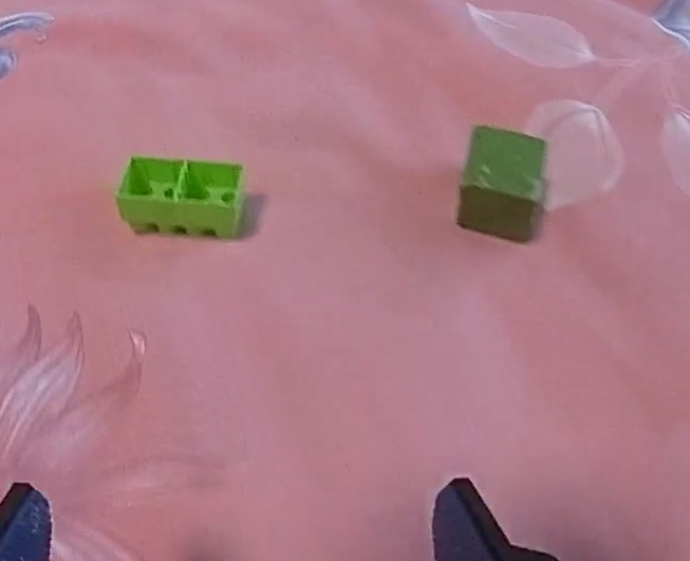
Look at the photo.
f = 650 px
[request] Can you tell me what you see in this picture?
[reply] I see a bright green hollow brick on the left and a darker green block on the right, both on a pink cloth with a leafy pattern, with the tips of my gripper at the bottom.
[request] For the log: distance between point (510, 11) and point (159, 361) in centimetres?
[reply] 24.1 centimetres.
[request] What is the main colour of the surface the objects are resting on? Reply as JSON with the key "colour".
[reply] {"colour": "pink"}
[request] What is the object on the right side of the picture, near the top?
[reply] A green cube-shaped block
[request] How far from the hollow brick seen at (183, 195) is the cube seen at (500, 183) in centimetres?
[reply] 11.2 centimetres.
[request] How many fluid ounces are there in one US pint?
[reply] There are 16 US fluid ounces in one US pint.
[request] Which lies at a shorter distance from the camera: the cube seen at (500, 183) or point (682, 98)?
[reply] The cube seen at (500, 183).
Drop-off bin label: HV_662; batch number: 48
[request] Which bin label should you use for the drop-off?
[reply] HV_662
